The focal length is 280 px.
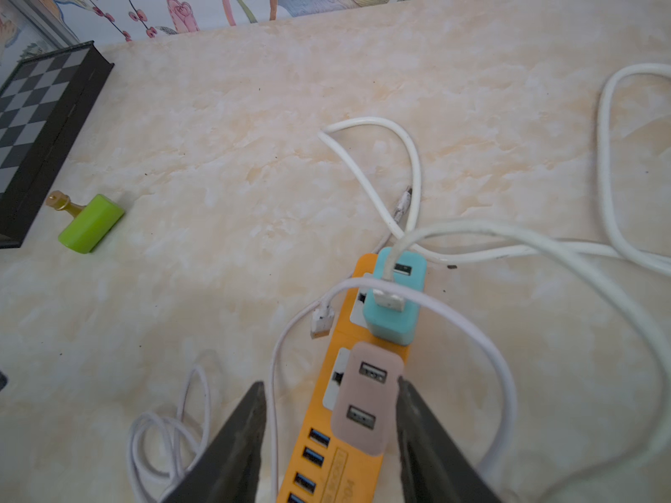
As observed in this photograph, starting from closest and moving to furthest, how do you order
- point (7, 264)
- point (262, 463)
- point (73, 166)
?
point (262, 463) → point (7, 264) → point (73, 166)

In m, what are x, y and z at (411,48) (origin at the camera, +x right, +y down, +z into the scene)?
(0.087, -0.219, 0.318)

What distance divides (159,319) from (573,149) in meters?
0.380

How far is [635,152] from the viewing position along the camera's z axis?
222mm

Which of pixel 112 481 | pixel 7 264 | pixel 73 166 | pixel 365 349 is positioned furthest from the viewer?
pixel 73 166

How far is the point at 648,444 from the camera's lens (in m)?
0.162

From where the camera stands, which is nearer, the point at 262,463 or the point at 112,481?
the point at 262,463

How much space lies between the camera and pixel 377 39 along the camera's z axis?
33.6 cm

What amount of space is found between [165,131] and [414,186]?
1.050ft

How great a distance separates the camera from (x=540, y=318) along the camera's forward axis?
19.4 cm

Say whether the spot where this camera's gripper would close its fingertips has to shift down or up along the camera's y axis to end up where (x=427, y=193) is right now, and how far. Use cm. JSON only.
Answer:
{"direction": "up", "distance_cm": 9.5}

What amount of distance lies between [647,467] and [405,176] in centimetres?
22.3

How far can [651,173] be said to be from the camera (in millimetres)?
214

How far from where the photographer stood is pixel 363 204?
253 mm

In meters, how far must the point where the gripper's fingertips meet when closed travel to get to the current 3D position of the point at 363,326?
0.084

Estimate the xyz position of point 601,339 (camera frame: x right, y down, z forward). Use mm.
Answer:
(168, 51, 183)

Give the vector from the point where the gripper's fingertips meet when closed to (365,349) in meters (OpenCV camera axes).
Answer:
(0.015, -0.004, 0.039)

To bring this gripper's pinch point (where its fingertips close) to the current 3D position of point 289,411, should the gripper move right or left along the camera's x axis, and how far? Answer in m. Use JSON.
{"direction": "left", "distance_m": 0.031}

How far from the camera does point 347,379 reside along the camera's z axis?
0.435 ft

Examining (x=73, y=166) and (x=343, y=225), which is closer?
(x=343, y=225)

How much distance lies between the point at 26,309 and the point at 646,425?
0.514 metres

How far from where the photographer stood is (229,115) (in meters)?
0.339

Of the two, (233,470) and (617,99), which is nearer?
(233,470)

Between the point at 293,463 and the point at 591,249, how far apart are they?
23.4 cm

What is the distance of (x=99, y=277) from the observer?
28.5cm

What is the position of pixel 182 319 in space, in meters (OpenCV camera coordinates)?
(-0.135, 0.055, 0.248)

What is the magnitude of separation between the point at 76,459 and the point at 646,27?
1.990 feet
